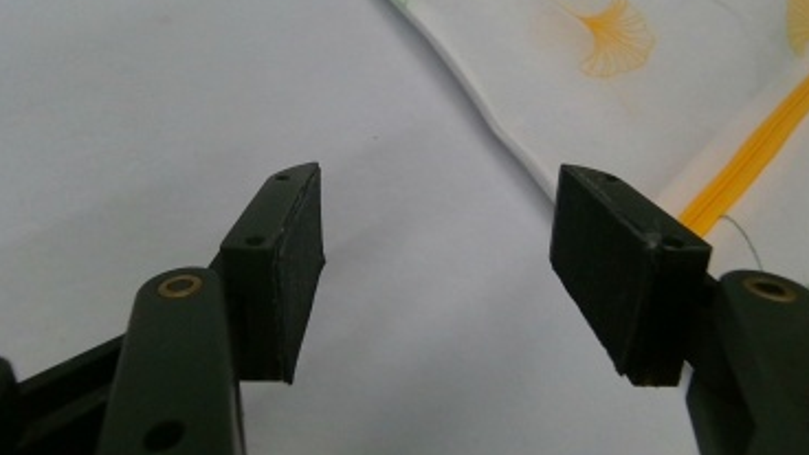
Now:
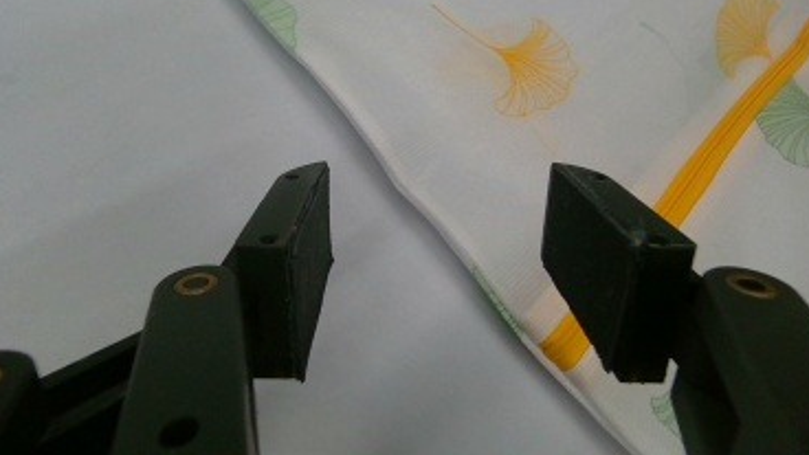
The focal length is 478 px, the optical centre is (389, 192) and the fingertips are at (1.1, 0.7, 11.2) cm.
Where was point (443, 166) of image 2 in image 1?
[535, 116]
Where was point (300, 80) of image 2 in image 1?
[408, 34]
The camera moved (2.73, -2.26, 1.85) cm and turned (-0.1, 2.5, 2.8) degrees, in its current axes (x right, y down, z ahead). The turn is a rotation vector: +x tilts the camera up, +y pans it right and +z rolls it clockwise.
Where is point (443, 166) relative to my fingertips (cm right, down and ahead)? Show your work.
Match in image 1: (535, 116)
Lens distortion: small
Without the rotation = (535, 116) rotated by (0.1, -2.5, -2.8) degrees = (509, 110)
Parallax in x = 509 − 443 = 66 px
Pixels from centre = 509 − 389 = 120 px
Depth = (focal length × move right − pixels from centre × move ahead) ÷ parallax = (478 × 2.73 − 120 × 1.85) ÷ 66 = (1304.94 − 222) ÷ 66 = 1082.94 ÷ 66 = 16.4 cm
Right of the camera = (x − centre x) × depth ÷ focal length = (443 − 389) × 16.4 ÷ 478 = 1.9 cm
Down from the camera = (y − centre y) × depth ÷ focal length = (166 − 192) × 16.4 ÷ 478 = -0.9 cm
Offset = (right, down, depth) − fingertips = (1.9, -0.9, 16.4) − (1.1, 0.7, 11.2) = (0.8, -1.6, 5.2) cm
Between the fingers? no
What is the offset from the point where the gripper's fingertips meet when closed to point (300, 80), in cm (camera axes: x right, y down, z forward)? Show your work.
Match in image 1: (408, 34)
Lens distortion: small
Without the rotation = (408, 34) rotated by (0.1, -2.5, -2.8) degrees = (379, 33)
Parallax in x = 379 − 300 = 79 px
Pixels from centre = 379 − 389 = -10 px
Depth = (focal length × move right − pixels from centre × move ahead) ÷ parallax = (478 × 2.73 − (-10) × 1.85) ÷ 79 = (1304.94 − (-18.5)) ÷ 79 = 1323.44 ÷ 79 = 16.8 cm
Right of the camera = (x − centre x) × depth ÷ focal length = (300 − 389) × 16.8 ÷ 478 = -3.1 cm
Down from the camera = (y − centre y) × depth ÷ focal length = (80 − 192) × 16.8 ÷ 478 = -3.9 cm
Offset = (right, down, depth) − fingertips = (-3.1, -3.9, 16.8) − (1.1, 0.7, 11.2) = (-4.2, -4.6, 5.6) cm
Between the fingers? no
